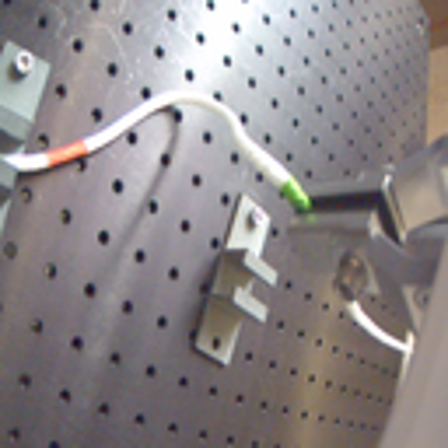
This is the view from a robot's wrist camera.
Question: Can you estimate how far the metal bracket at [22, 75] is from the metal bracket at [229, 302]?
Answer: 16.3 centimetres

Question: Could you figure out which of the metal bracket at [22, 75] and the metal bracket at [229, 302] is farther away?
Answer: The metal bracket at [229, 302]

